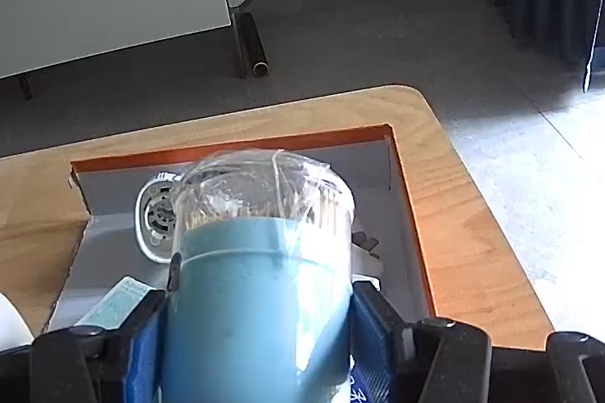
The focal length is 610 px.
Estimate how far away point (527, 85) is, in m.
1.250
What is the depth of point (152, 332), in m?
0.114
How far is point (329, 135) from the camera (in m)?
0.405
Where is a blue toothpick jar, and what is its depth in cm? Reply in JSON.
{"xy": [255, 318], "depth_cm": 11.0}
